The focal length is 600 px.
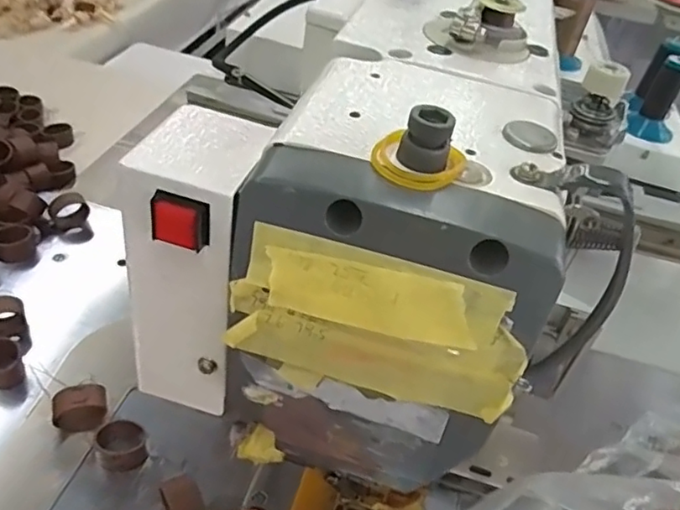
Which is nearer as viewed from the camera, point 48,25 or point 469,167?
point 469,167

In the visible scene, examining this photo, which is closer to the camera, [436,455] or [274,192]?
[274,192]

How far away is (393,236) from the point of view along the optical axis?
19.5 cm

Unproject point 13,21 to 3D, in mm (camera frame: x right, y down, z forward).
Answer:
(-545, -390, 1001)

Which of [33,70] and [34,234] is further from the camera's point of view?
[33,70]

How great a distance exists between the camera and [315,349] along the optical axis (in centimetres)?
22.4

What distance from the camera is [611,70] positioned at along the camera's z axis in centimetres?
29.5

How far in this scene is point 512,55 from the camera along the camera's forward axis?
0.30 metres

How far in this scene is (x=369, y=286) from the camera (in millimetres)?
202

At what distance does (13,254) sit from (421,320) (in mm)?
417

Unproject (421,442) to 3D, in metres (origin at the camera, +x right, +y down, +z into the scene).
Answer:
(0.033, 0.075, 0.241)

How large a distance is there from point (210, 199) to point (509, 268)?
101 mm

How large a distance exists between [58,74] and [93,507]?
861mm

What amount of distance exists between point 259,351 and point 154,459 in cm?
20.1

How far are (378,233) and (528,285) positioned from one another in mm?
51

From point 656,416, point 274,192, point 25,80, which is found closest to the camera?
point 274,192

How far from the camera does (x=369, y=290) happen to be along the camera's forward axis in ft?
0.67

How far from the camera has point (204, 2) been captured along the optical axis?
1407mm

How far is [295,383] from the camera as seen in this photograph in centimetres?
23.7

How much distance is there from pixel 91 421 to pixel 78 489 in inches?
1.68

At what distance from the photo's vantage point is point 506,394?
0.21m

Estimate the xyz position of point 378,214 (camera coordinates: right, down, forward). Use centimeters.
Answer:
(1.2, -1.3, 19.3)

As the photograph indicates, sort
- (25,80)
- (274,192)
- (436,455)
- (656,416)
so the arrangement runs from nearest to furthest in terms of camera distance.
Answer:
(274,192), (436,455), (656,416), (25,80)
